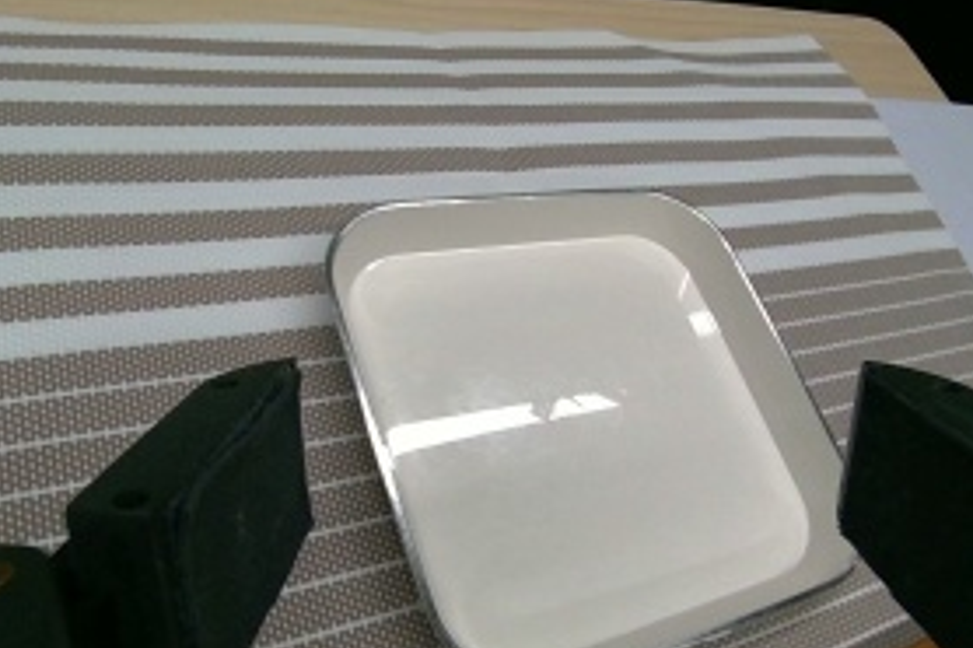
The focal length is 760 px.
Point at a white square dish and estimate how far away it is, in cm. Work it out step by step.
Pixel: (607, 453)
Edge pixels: (503, 196), (675, 644)
Span in pixels = √((675 - 503)² + (644 - 196)²) = 480 px
Actual span ≈ 15.2 cm
Distance = focal length · actual span / span in pixels = 760 · 15.2 / 480 = 24.1 cm
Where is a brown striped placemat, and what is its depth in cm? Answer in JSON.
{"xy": [78, 187], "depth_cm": 21.9}
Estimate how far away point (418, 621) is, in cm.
19.8
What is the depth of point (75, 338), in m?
0.199
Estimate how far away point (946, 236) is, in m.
0.368
